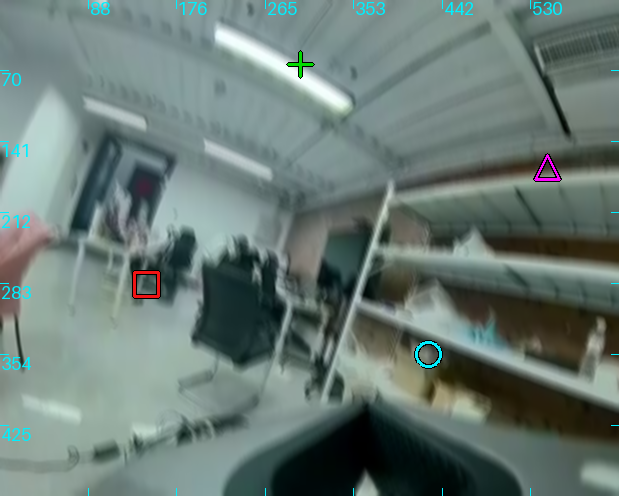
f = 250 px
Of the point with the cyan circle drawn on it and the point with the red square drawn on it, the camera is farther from the point with the red square drawn on it.
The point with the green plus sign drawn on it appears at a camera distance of one hundred fifty-seven centimetres.
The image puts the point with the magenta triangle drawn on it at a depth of one hundred twenty-three centimetres.
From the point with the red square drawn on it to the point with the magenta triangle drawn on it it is five hundred centimetres.
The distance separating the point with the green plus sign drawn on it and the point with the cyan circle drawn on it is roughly two hundred one centimetres.
